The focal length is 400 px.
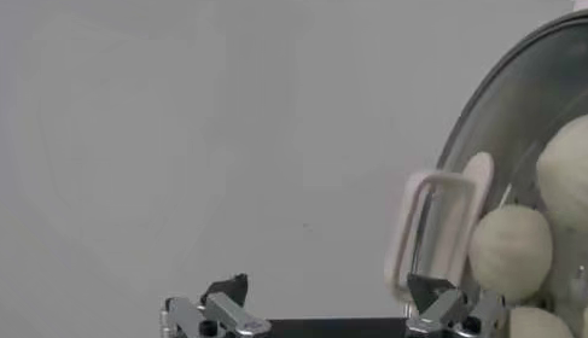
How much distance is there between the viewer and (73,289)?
22.52 inches

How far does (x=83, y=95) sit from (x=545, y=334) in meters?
0.585

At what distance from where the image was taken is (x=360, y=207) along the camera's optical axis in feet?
1.817

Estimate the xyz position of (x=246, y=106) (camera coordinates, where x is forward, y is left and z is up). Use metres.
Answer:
(0.546, 0.063, 0.084)

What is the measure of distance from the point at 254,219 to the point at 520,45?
1.274ft

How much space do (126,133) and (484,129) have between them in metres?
0.453

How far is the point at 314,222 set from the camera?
1.827 feet

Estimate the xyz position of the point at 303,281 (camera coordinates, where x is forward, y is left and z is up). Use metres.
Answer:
(0.564, -0.014, -0.163)

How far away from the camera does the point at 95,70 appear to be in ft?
1.810

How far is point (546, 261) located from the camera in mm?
286

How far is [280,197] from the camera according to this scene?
1.820 feet

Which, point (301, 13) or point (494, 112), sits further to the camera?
point (301, 13)

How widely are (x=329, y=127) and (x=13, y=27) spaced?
1.456ft

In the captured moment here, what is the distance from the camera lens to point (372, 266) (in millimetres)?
560

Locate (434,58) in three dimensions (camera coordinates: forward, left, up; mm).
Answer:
(536, -190, 149)

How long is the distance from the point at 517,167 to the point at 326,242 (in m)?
0.293

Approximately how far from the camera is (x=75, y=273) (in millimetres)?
570

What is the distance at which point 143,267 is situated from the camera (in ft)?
1.862

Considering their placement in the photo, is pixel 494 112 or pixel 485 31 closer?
pixel 494 112

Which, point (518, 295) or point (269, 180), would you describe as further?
point (269, 180)

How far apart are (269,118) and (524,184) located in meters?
0.328
